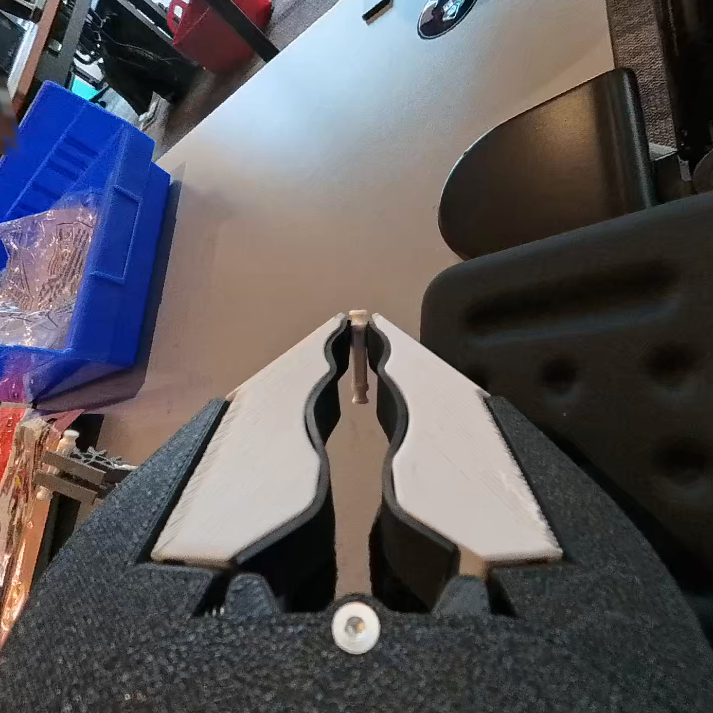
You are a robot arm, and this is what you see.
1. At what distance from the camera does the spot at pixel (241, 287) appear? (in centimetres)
26.3 centimeters
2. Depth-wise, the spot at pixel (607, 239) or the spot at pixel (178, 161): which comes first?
The spot at pixel (607, 239)
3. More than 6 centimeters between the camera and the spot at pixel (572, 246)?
Yes
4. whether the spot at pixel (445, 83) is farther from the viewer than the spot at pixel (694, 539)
Yes
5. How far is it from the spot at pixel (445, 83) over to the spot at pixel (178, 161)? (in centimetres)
29.4 centimeters
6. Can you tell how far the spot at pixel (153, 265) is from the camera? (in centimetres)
36.3 centimeters
